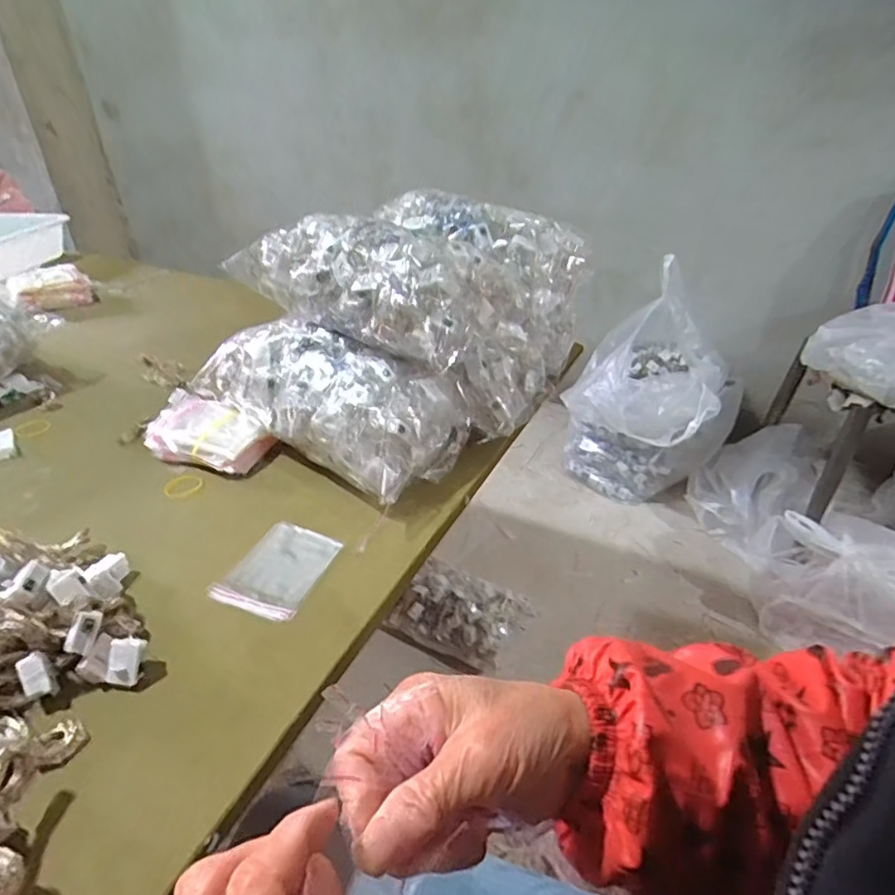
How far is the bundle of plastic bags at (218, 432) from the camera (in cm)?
59.8
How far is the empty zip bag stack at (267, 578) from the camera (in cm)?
46.5
